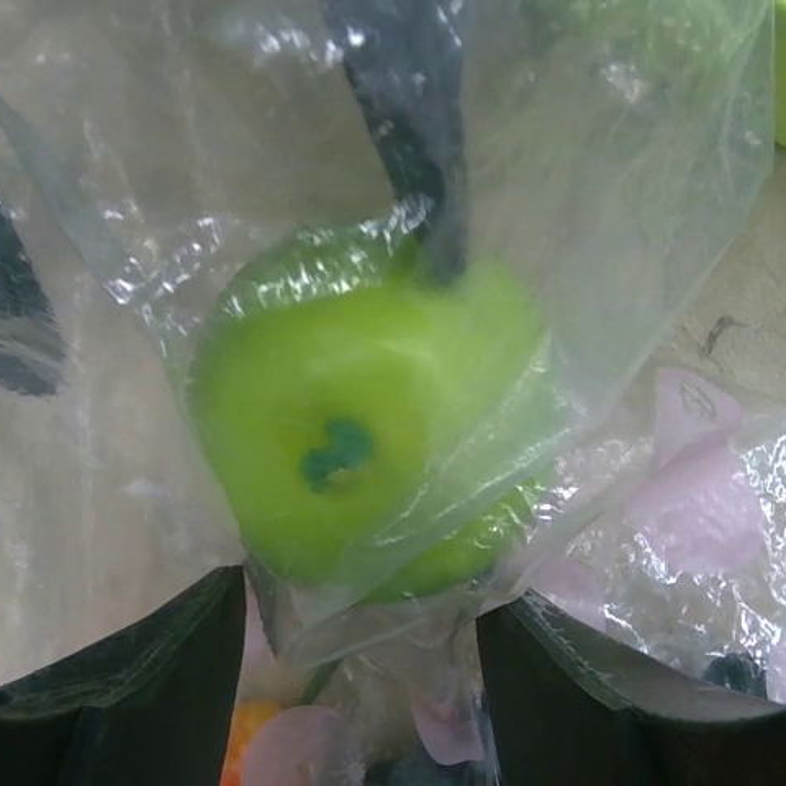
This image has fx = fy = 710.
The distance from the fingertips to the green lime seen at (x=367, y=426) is 4.8 cm.
